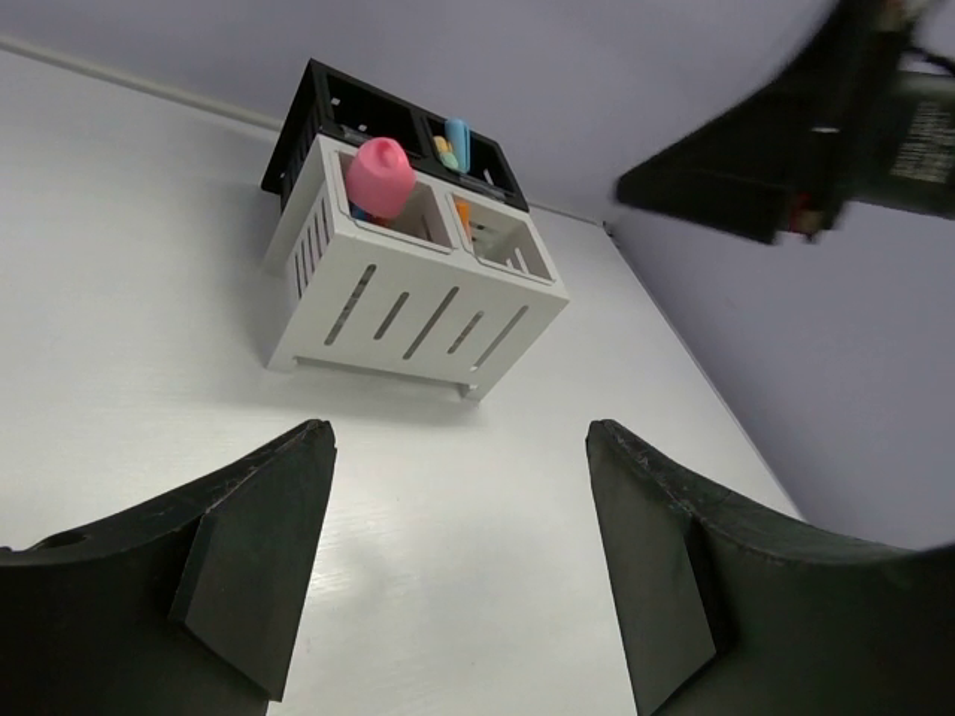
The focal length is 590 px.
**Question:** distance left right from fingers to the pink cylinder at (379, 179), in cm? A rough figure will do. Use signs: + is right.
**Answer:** -6

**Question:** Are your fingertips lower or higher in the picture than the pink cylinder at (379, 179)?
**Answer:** lower

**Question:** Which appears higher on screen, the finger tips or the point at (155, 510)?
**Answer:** the finger tips

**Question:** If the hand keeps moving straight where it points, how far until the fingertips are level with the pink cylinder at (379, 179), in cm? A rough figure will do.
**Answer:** 24

